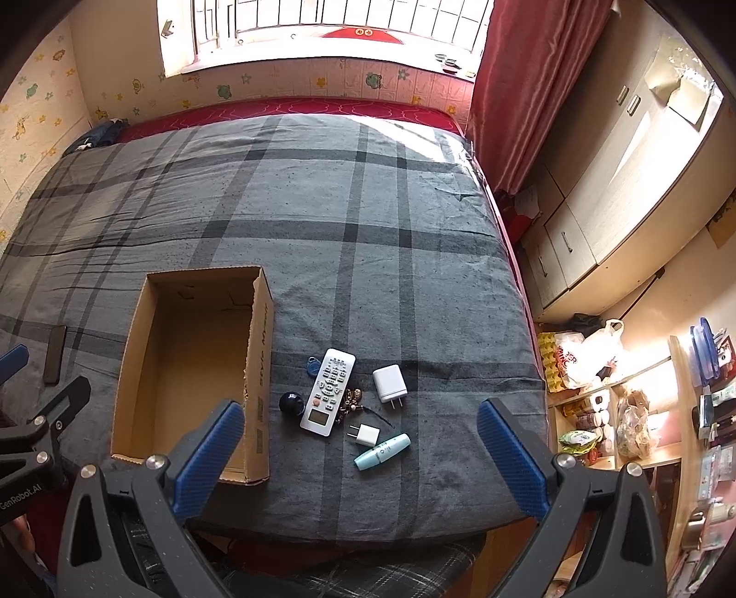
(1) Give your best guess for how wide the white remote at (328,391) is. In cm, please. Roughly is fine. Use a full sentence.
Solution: To fit around the white remote at (328,391), the fingers should spread 5 centimeters.
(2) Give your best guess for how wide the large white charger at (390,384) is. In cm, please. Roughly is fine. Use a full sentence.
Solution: To fit around the large white charger at (390,384), the fingers should spread 4 centimeters.
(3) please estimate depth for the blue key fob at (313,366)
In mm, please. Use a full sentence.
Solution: The distance between the lens and the blue key fob at (313,366) is 447 millimeters.
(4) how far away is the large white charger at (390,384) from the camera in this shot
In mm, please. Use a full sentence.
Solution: Along the camera's viewing axis, the large white charger at (390,384) is 429 millimeters out.
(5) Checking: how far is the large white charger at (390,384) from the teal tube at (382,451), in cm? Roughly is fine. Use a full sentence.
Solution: The straight-line distance between the large white charger at (390,384) and the teal tube at (382,451) is 10 centimeters.
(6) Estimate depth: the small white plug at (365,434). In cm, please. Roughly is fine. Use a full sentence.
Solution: The range from the camera to the small white plug at (365,434) is 39 centimeters.
